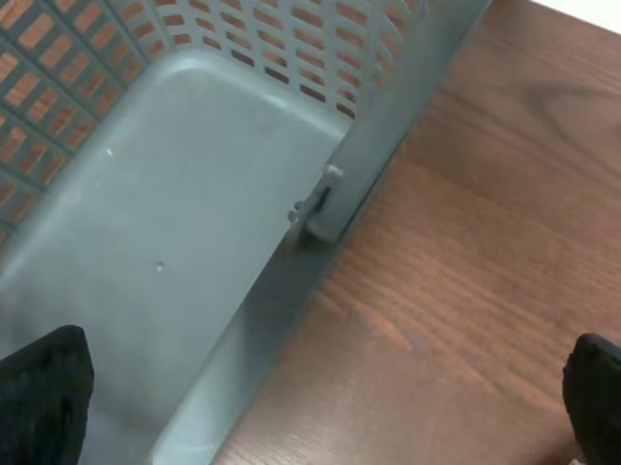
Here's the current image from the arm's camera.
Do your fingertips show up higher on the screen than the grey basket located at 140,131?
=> no
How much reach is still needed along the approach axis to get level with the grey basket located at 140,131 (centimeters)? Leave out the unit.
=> 35.8
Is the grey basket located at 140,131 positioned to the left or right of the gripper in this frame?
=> left
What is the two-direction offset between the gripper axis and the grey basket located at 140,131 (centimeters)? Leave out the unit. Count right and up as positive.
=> (-17.3, -9.1)
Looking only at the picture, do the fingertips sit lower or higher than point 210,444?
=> higher
